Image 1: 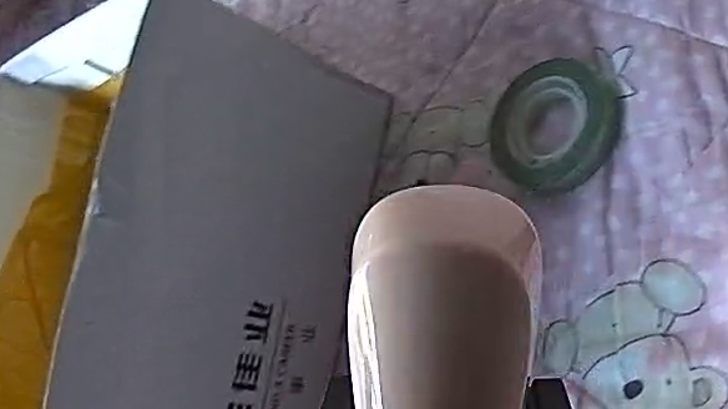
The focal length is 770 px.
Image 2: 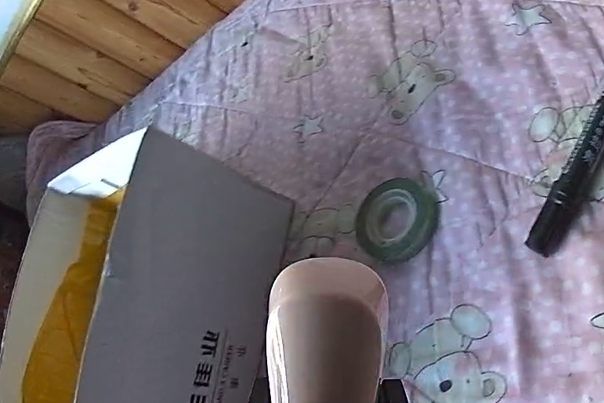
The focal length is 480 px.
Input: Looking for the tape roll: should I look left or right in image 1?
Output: right
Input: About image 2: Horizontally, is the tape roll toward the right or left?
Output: right
